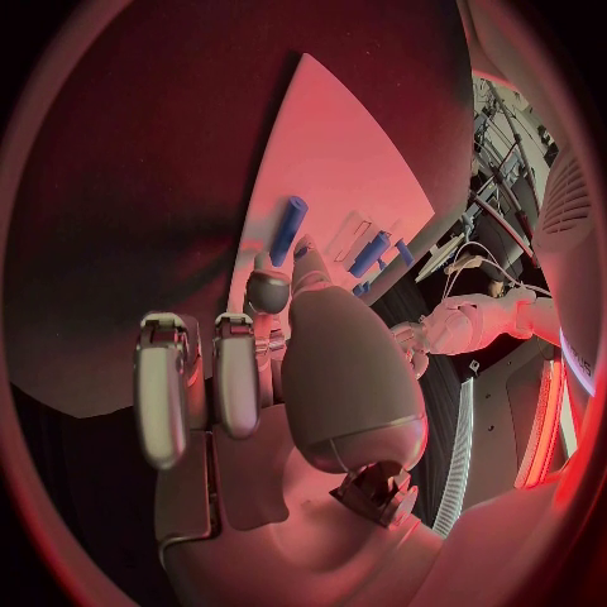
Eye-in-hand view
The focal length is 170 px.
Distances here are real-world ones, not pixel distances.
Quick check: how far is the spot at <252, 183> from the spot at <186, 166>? 4.1 centimetres.
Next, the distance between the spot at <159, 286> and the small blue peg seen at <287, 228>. 10.7 centimetres.
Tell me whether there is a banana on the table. No, there is no banana on the table.
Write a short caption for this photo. Robot hand reaching over blue parts
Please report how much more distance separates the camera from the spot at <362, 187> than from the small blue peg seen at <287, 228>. 2.1 centimetres.
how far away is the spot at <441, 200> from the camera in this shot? 25.4 centimetres.
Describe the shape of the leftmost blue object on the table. A long cylinder
